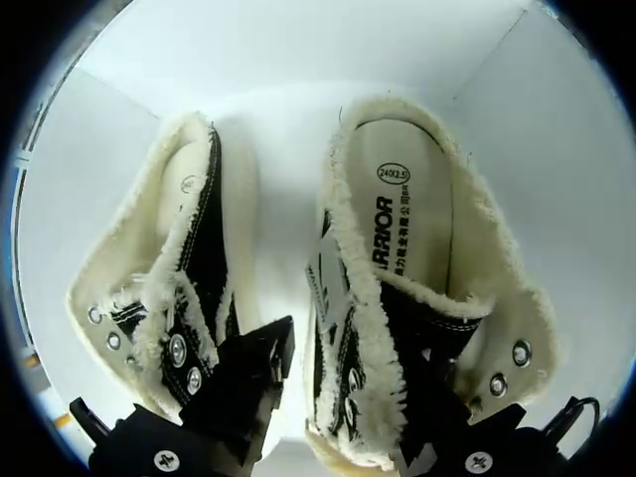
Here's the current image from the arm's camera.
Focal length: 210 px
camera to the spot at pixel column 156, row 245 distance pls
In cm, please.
Approx. 11.6 centimeters
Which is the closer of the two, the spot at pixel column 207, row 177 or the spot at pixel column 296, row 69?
The spot at pixel column 207, row 177
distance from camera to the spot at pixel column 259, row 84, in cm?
Approx. 13.4 centimeters
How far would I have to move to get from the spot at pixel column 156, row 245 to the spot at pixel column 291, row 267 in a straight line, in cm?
Approx. 10.2 centimeters
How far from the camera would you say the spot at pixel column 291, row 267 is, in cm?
Approx. 13.4 centimeters
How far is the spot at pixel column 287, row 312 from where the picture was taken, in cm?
Approx. 13.4 centimeters
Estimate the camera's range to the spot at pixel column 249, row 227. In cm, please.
Approx. 13.4 centimeters
